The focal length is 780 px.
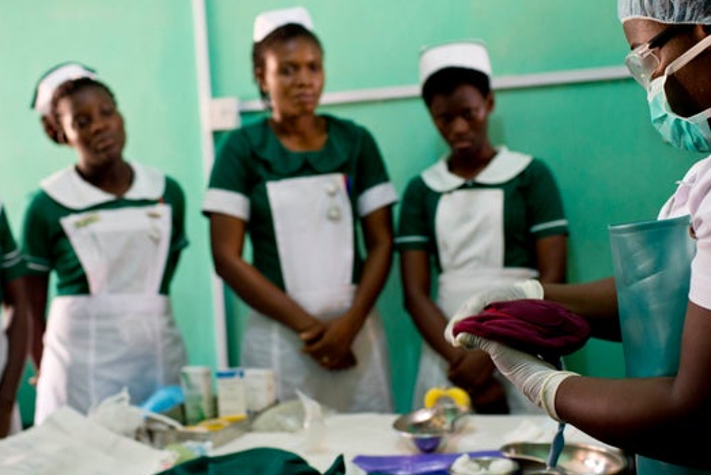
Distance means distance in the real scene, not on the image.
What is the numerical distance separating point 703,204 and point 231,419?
140cm

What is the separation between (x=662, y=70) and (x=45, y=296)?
2244 mm

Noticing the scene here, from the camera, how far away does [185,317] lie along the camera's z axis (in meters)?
3.30

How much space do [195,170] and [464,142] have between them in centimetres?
127

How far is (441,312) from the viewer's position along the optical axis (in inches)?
97.8

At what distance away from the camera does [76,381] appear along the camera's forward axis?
2474 mm

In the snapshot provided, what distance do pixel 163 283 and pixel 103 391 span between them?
0.40m

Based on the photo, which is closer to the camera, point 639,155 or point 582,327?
point 582,327

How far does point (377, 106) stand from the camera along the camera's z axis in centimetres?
299

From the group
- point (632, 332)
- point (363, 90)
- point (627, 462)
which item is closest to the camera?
point (632, 332)

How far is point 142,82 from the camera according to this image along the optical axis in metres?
3.32

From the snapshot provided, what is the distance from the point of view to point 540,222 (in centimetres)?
249

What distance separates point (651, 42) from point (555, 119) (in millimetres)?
1718

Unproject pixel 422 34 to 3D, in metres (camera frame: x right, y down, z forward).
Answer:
(0.25, -0.76, 2.92)

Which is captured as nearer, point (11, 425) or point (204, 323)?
point (11, 425)

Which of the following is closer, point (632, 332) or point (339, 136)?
point (632, 332)

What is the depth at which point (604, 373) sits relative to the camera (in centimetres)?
276

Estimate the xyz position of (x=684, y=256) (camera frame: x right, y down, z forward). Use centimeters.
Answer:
(43, 2, 101)

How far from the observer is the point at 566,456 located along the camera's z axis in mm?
1583

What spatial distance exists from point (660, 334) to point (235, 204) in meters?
1.63

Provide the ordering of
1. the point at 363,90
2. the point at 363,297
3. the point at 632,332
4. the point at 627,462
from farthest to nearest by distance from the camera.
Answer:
the point at 363,90 → the point at 363,297 → the point at 627,462 → the point at 632,332

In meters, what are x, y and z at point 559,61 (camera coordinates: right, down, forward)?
(0.73, -0.63, 2.77)

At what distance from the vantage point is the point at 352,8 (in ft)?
9.77
